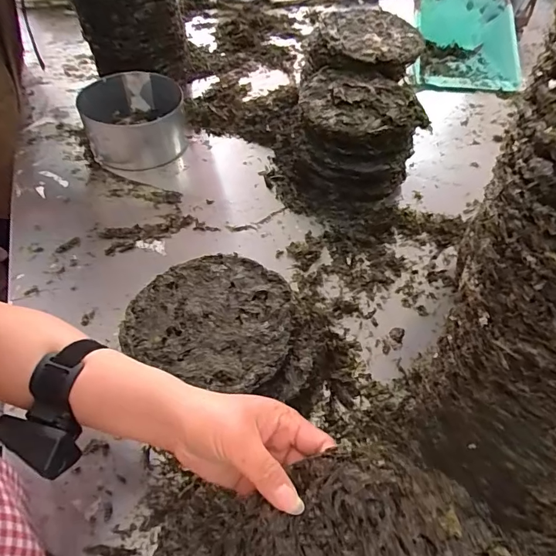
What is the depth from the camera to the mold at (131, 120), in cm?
80.9
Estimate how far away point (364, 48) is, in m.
0.779
